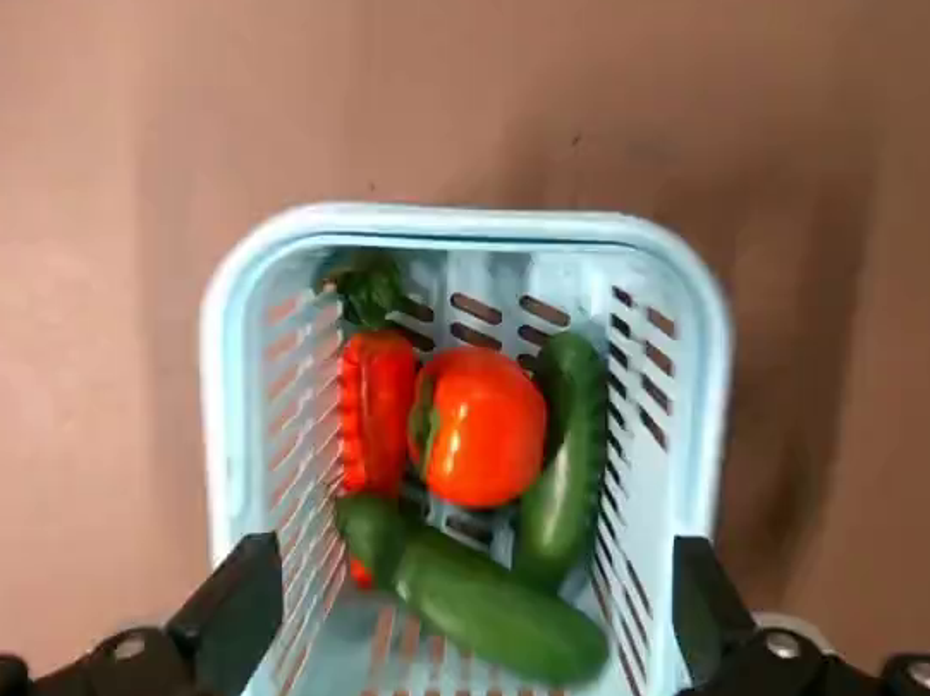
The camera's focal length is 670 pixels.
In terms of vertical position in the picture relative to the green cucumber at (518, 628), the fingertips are further up.
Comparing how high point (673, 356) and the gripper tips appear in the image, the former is higher.
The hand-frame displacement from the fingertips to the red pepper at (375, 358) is 3 inches to the left, 0 inches up and 8 inches forward.
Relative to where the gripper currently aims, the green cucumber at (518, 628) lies 0 inches to the right and 5 inches down.
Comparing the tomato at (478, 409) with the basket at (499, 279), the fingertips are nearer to the tomato.
